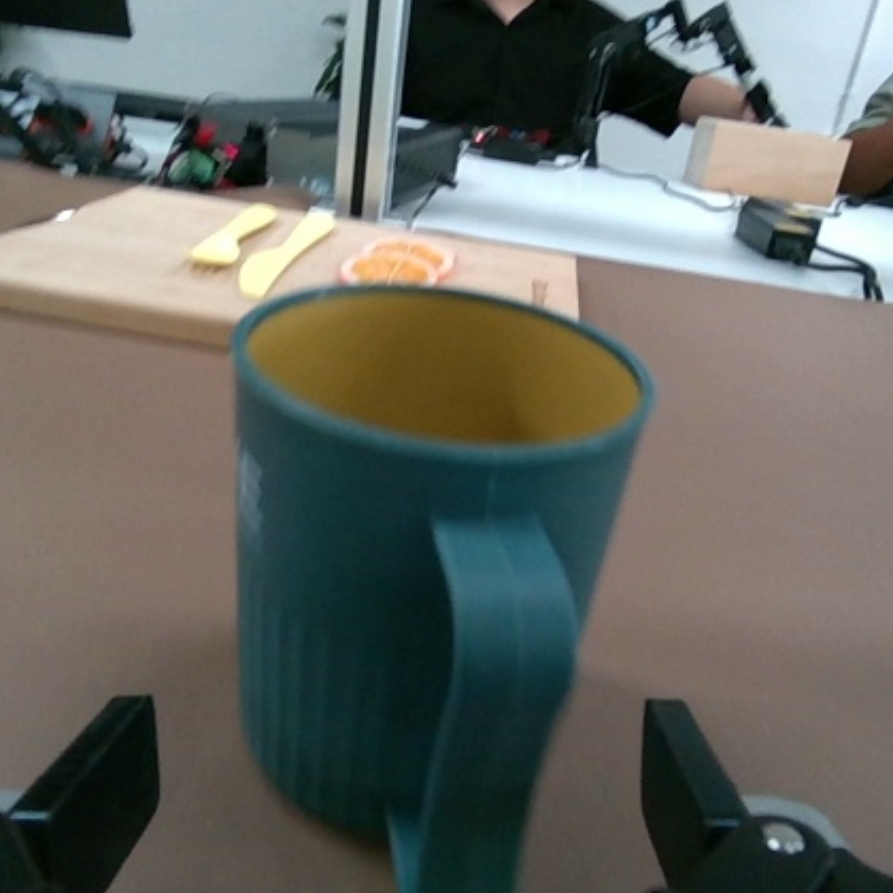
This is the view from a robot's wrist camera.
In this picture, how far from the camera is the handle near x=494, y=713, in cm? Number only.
12.4
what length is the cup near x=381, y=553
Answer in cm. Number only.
12.0
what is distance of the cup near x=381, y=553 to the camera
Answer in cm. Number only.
13.5
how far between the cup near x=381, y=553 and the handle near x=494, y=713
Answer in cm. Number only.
3.1
